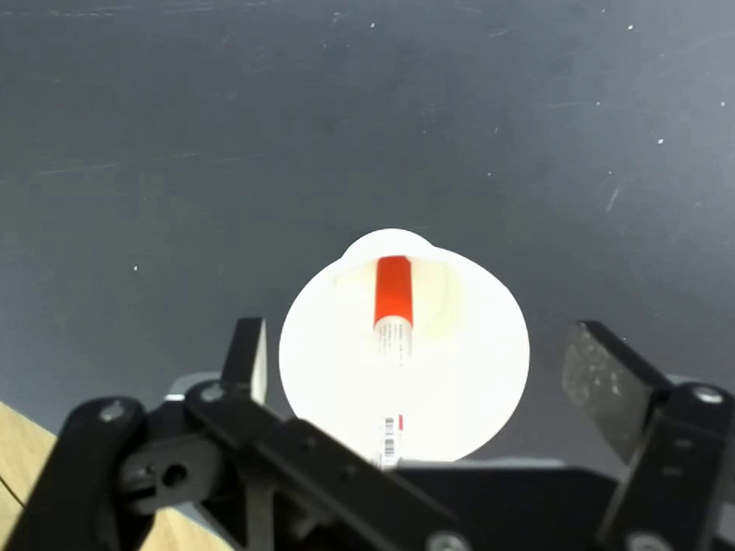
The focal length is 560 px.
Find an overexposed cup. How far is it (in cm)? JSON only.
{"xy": [479, 367], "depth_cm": 23.1}
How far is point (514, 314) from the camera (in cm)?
19.5
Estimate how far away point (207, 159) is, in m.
0.301
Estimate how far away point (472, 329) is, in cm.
24.5
